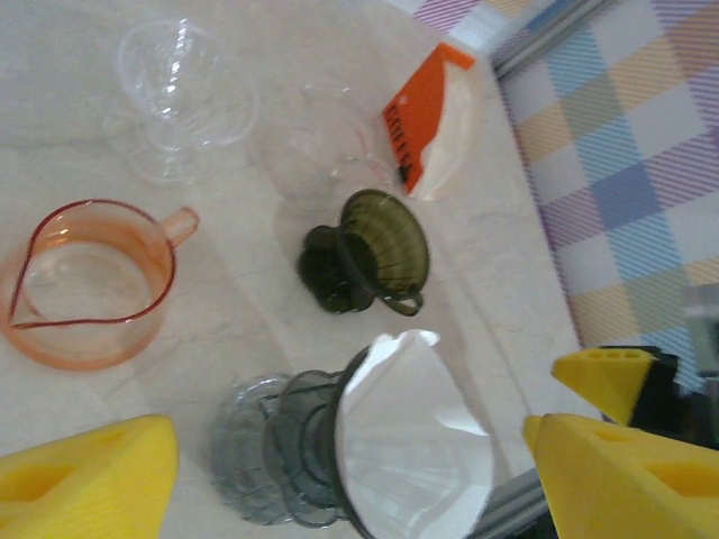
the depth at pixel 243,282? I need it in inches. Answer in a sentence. Pixel 243,282 lies at roughly 15.3 inches from the camera.
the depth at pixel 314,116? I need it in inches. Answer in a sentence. Pixel 314,116 lies at roughly 20.0 inches from the camera.
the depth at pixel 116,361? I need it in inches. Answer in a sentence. Pixel 116,361 lies at roughly 12.1 inches from the camera.
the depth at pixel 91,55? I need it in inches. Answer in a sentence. Pixel 91,55 lies at roughly 14.5 inches from the camera.
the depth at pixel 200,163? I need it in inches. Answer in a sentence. Pixel 200,163 lies at roughly 15.7 inches from the camera.
